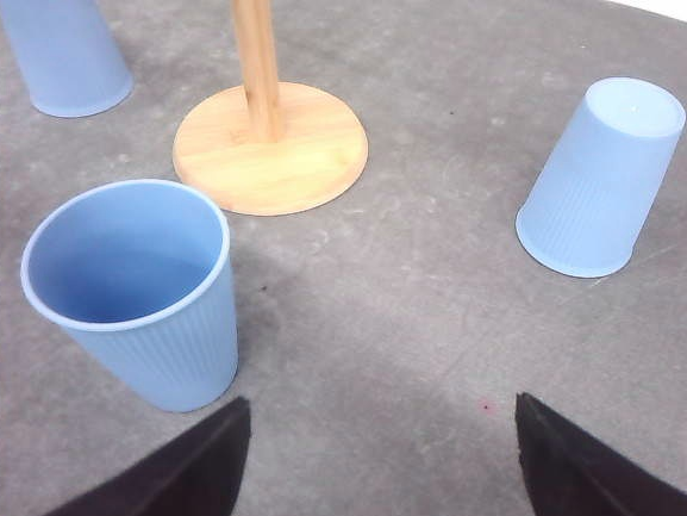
1. width of the upright cup at 136,287?
10.8 centimetres
2. Camera-to-upright cup at 136,287 range?
28.9 centimetres
